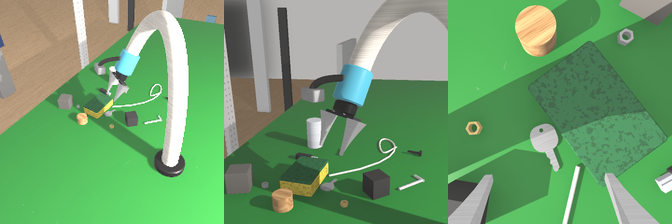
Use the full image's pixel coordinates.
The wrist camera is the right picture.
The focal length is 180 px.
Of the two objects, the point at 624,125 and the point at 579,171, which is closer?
the point at 624,125

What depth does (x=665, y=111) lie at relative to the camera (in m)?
0.182

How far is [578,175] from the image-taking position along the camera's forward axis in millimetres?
174

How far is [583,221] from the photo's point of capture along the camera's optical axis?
0.577 feet

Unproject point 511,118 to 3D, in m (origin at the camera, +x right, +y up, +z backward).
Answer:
(-0.050, -0.007, -0.179)

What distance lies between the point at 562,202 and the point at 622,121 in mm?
99

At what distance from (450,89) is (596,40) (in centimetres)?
16.0

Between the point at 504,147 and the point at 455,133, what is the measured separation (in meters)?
0.053

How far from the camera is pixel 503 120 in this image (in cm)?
17.9

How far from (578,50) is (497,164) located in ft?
0.438

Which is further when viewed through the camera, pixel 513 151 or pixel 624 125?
pixel 513 151

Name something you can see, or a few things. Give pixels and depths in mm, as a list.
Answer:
- sponge (597,113): 148 mm
- key (546,142): 176 mm
- nut (470,129): 174 mm
- block (448,201): 136 mm
- cylinder (536,30): 157 mm

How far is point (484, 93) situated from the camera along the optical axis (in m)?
0.180

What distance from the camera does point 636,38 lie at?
7.30 inches

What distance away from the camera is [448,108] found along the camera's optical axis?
17.9cm

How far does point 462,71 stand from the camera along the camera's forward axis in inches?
7.12

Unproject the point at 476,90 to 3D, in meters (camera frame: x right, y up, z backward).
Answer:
(-0.087, 0.022, -0.180)
